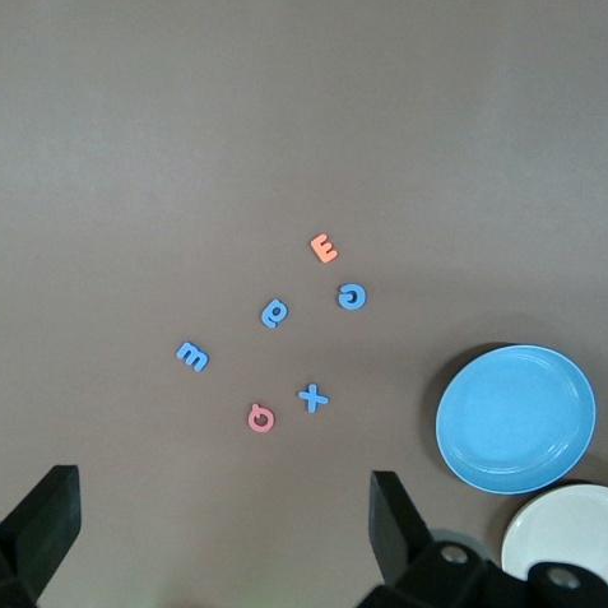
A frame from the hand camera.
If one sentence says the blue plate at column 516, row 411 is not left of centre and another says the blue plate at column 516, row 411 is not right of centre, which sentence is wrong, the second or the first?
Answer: The second.
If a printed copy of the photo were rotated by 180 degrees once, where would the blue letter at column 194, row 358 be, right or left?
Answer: Right.
